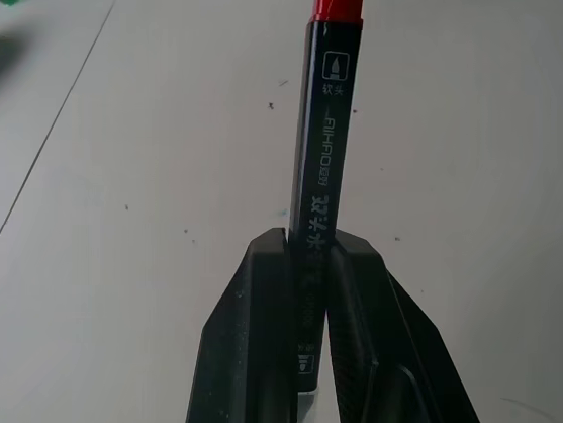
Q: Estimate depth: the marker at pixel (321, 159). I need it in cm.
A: about 8.2 centimeters
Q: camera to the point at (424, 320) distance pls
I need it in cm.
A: about 6.7 centimeters
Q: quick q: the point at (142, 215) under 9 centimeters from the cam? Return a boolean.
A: false
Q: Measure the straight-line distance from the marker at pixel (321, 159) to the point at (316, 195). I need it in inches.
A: about 0.3 inches
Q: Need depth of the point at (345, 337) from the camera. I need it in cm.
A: about 7.2 centimeters
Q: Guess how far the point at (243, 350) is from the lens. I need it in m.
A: about 0.061 meters
